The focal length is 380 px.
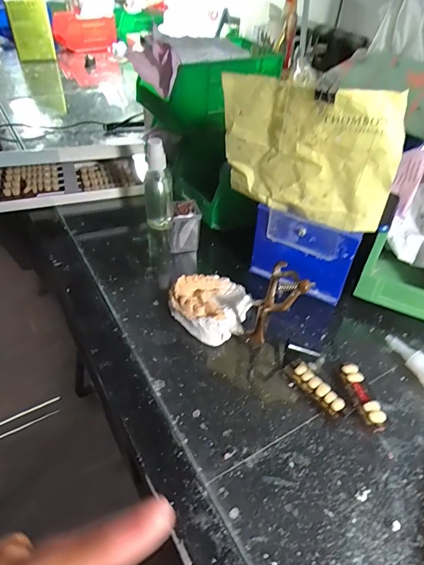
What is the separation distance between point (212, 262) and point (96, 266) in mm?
143

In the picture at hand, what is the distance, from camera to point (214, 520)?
250mm

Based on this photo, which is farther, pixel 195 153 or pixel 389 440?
pixel 195 153

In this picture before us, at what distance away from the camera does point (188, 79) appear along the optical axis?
1.441 ft

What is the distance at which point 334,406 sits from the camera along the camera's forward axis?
0.30m

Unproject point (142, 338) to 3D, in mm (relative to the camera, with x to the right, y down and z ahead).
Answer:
(-65, 53, 356)

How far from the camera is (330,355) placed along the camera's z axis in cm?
34.9

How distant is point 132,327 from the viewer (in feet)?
1.21

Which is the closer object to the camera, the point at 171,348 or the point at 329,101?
the point at 329,101

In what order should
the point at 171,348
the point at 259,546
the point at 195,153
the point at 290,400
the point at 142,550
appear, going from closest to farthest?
the point at 142,550 → the point at 259,546 → the point at 290,400 → the point at 171,348 → the point at 195,153

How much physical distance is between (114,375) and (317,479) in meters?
0.18

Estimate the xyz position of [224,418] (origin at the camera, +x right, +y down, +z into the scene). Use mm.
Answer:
(10, 108, 301)

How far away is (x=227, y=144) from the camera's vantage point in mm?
351

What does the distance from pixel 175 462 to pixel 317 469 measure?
0.338 feet

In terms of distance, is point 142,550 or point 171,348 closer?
point 142,550

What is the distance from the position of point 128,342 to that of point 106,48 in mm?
1102

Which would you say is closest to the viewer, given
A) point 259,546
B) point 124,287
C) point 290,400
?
point 259,546

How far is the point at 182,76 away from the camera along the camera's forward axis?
436mm

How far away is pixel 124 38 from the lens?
3.916 feet

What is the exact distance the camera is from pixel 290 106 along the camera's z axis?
291mm

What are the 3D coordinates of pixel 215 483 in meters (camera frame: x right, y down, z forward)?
(0.002, 0.141, 0.267)

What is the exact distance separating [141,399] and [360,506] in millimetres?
177

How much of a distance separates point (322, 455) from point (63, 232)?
0.38 meters
